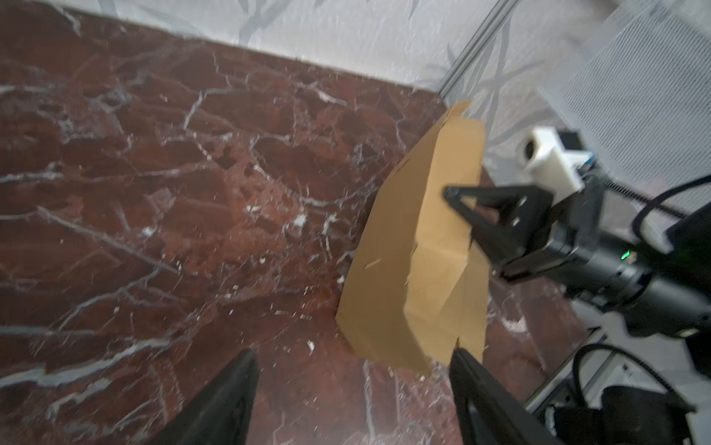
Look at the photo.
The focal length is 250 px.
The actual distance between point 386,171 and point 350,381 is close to 34 cm.
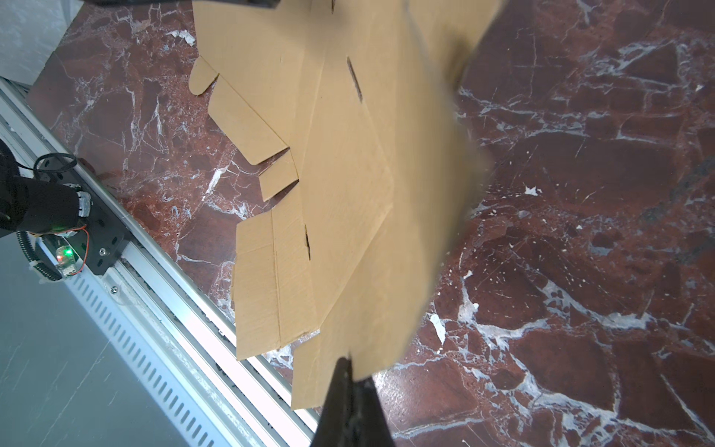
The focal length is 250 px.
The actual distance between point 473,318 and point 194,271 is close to 33 cm.
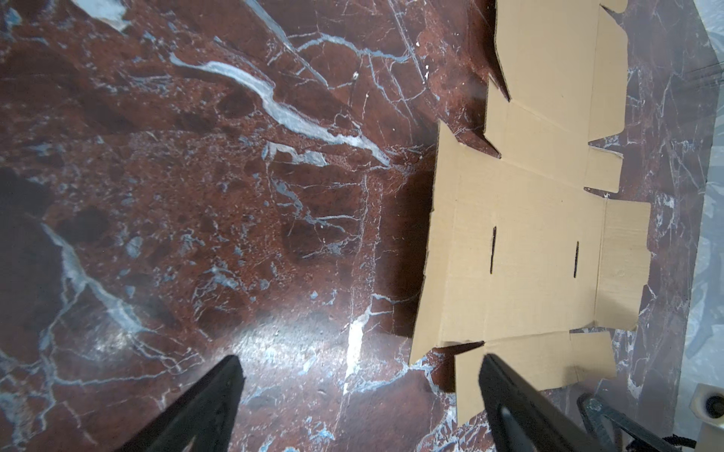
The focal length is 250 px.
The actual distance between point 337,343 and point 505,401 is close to 10 cm.
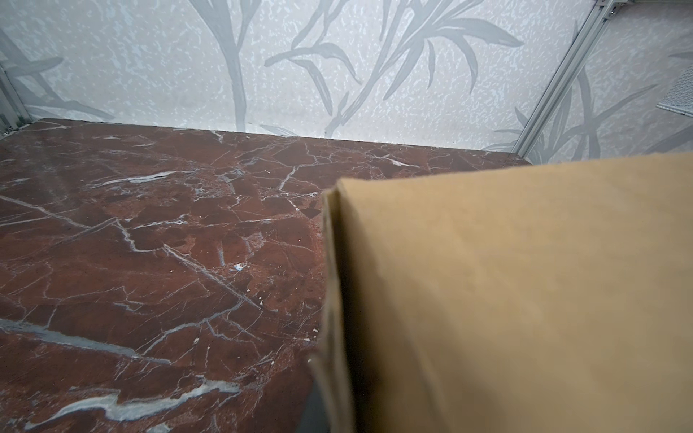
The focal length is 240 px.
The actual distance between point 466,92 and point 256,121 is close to 54 cm.
